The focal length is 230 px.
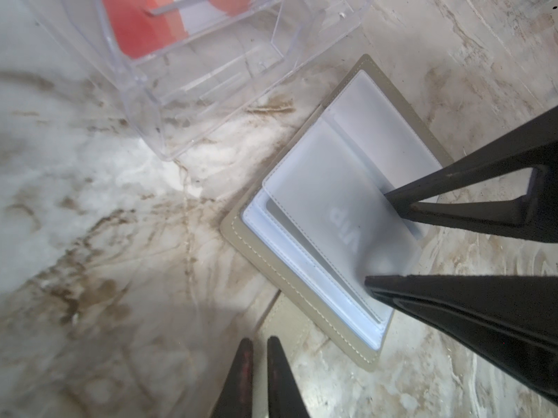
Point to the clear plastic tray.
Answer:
(146, 108)

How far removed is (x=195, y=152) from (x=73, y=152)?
4.7 cm

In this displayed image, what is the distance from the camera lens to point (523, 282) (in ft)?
0.248

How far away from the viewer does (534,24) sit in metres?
0.437

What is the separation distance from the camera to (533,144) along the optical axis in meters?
0.097

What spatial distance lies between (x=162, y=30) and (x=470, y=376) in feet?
0.784

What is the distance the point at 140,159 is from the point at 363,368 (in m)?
0.141

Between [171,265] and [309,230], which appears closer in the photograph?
[171,265]

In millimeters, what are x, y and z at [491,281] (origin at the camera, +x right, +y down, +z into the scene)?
(68, 22, 81)

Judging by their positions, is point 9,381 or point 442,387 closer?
point 9,381

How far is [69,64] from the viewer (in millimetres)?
91

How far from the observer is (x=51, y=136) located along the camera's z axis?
3.26 inches

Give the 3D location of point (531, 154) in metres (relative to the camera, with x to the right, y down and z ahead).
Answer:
(0.094, -0.019, 0.098)

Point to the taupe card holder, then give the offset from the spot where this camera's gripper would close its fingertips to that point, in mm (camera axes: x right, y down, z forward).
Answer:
[236,231], offset (-12, -44, 13)

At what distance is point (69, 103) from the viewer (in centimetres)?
8.8

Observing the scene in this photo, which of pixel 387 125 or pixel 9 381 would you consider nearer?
pixel 9 381

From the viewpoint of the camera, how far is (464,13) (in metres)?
0.309

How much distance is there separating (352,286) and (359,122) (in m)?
0.092

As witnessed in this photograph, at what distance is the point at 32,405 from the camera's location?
0.208 feet
